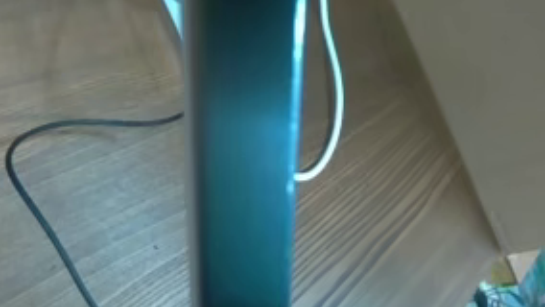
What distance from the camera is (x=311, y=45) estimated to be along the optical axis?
2.376 ft

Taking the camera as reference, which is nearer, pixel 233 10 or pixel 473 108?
pixel 233 10

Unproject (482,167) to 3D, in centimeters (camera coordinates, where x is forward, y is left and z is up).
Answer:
(90.4, -30.0, -2.1)

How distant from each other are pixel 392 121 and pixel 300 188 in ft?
0.717

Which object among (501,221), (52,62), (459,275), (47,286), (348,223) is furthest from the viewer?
(501,221)

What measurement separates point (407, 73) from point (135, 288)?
1.760ft

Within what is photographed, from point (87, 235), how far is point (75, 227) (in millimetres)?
11

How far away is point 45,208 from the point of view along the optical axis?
43.7cm

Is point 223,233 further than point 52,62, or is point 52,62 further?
point 52,62

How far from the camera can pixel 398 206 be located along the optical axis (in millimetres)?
766

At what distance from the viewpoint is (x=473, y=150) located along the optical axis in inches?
35.49

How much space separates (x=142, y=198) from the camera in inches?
19.68

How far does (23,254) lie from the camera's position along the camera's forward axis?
41.6cm

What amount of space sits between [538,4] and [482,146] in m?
0.208

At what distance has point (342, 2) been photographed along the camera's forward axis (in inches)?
31.30

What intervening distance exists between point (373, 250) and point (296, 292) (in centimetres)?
14.1

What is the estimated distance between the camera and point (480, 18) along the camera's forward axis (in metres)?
0.825

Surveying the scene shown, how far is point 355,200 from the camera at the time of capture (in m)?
0.708

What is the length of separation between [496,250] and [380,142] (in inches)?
11.39

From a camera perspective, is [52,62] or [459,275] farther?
[459,275]

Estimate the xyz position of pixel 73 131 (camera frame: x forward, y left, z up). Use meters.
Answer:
(0.471, 0.152, 0.017)

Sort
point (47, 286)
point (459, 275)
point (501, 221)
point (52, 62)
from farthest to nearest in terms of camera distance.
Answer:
1. point (501, 221)
2. point (459, 275)
3. point (52, 62)
4. point (47, 286)

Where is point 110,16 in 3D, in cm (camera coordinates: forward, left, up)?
(52.6, 13.8, 11.6)
